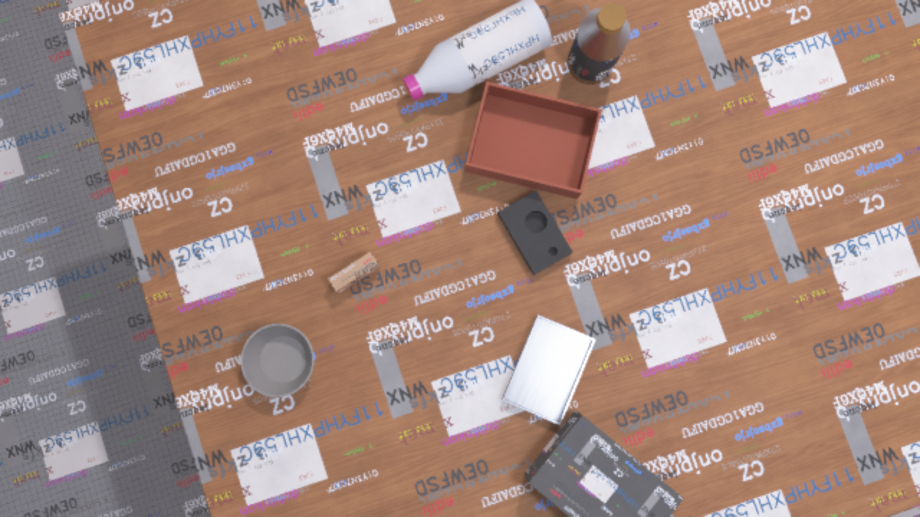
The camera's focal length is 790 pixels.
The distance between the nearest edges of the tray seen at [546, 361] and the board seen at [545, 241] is 0.048 m.
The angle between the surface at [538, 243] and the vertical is 90 deg.
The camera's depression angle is 85 deg.
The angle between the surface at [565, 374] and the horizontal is 0 deg.
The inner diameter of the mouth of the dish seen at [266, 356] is 0.081 m.
